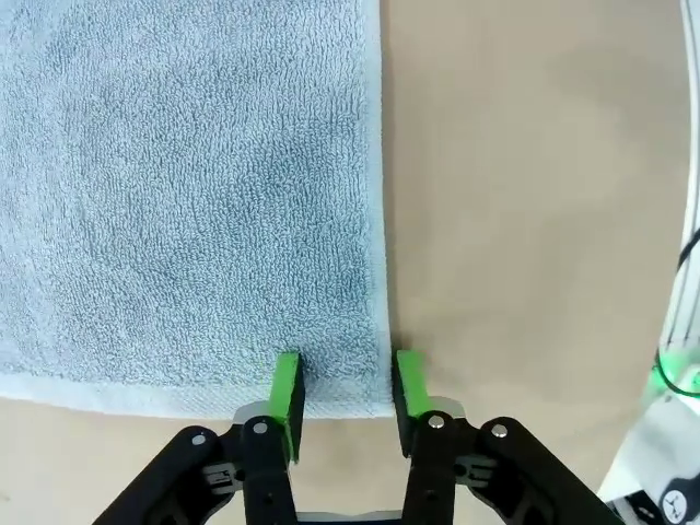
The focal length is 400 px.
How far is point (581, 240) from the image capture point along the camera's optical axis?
0.138 meters

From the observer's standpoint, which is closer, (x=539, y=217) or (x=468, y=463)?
(x=468, y=463)

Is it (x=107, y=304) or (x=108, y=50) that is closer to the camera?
(x=108, y=50)

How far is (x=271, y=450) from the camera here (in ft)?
0.306

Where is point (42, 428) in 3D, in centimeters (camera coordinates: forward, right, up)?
(17.8, -19.0, -9.8)

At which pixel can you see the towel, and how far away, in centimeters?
(187, 197), 13.3 centimeters

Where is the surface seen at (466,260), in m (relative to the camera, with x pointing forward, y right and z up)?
(0.141, 0.043, 0.003)

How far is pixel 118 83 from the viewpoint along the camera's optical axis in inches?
4.64

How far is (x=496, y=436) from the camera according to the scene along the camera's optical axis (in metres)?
0.095

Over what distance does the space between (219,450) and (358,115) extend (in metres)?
0.111

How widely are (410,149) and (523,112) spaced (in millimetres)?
44

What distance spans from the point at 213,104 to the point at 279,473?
11.5 cm

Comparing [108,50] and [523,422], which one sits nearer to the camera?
[108,50]

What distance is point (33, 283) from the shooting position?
14.5 centimetres

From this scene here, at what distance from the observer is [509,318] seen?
150 millimetres

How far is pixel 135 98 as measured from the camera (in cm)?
12.0

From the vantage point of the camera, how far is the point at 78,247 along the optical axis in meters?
0.139

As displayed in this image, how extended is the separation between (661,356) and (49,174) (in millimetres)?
505
